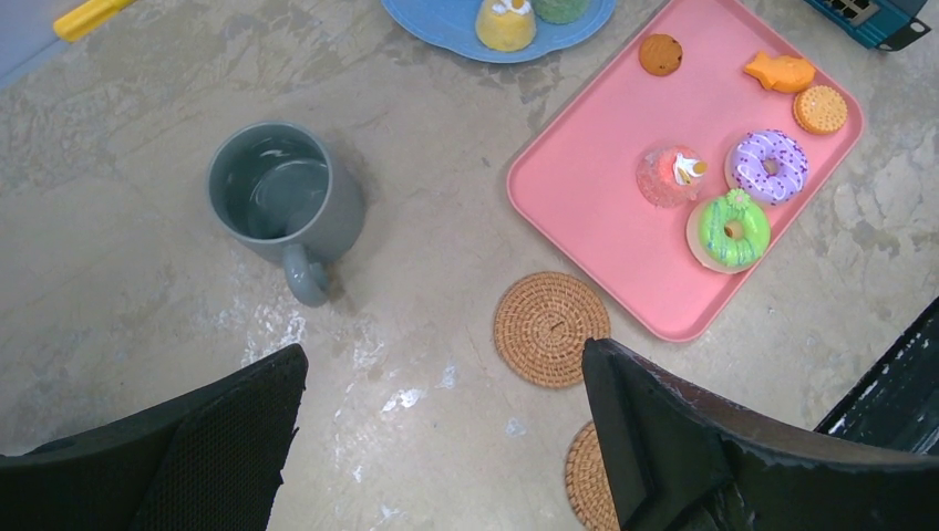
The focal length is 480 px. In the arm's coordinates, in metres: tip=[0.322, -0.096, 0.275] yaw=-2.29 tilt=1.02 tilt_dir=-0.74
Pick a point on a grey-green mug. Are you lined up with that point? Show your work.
Grey-green mug: at (286, 198)
Going straight down, the gripper lands at: (455, 358)
Offset right in the image ≈ -0.146 m
Offset up in the image ≈ 0.133 m
Image right, in the arm's axes = (cos(yaw), sin(yaw)) = (cos(-2.29), sin(-2.29)) = (-0.659, -0.752)
Image up, in the arm's axes = (-sin(yaw), cos(yaw)) = (0.752, -0.659)
Move = offset right × image right + offset up × image up = -0.146 × (-0.659, -0.752) + 0.133 × (0.752, -0.659) = (0.196, 0.022) m
Goal = tip + move = (0.322, -0.096) + (0.196, 0.022) = (0.518, -0.074) m
Distance to move = √(0.196² + 0.022²) = 0.197 m
Lined up (within 0.02 m)? 0.197 ≥ 0.02, so no
